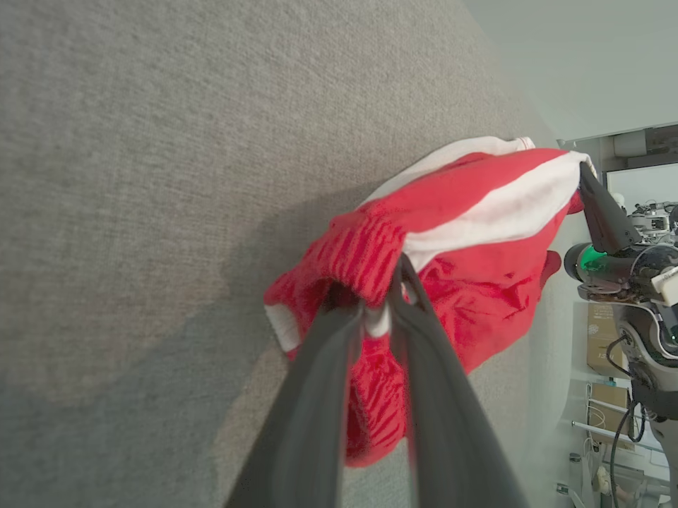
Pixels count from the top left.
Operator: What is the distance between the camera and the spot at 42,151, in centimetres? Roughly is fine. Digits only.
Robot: 8
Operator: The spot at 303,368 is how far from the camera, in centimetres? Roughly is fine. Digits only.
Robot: 7
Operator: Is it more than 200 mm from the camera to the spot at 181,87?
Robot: Nope
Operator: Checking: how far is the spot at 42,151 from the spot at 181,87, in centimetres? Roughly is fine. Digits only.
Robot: 4
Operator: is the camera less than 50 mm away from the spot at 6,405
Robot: Nope
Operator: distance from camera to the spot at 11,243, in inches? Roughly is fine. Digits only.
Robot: 3
